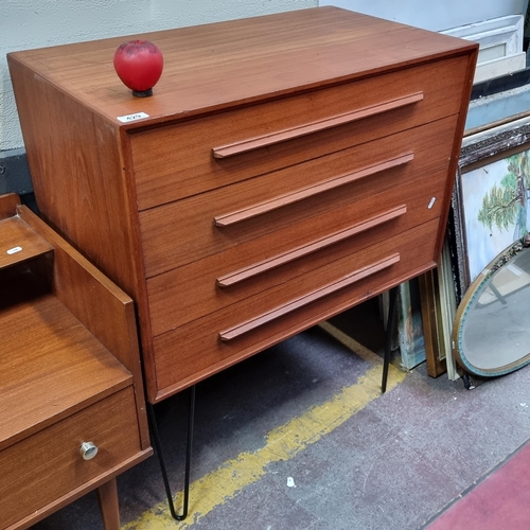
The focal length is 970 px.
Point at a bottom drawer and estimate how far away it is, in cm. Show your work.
Position in the image: (288, 314)
Endpoints: (157, 371), (435, 240)
Apparent size = sqrt((435 - 157)^2 + (371 - 240)^2) = 307 px
Real size ≈ 63.4 cm
Distance = focal length * real size / apparent size = 970 * 63.4 / 307 = 200.3 cm
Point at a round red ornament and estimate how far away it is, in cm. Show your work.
Position in the image: (139, 66)
Endpoints: (133, 40), (145, 95)
Apparent size = sqrt((145 - 133)^2 + (95 - 40)^2) = 56 px
Real size ≈ 9.4 cm
Distance = focal length * real size / apparent size = 970 * 9.4 / 56 = 162.8 cm
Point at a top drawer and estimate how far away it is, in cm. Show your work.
Position in the image: (289, 129)
Endpoints: (134, 171), (461, 82)
Apparent size = sqrt((461 - 134)^2 + (171 - 82)^2) = 339 px
Real size ≈ 62.0 cm
Distance = focal length * real size / apparent size = 970 * 62.0 / 339 = 177.4 cm
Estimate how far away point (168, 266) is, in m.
1.747
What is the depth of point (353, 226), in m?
2.017
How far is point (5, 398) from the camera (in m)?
1.752
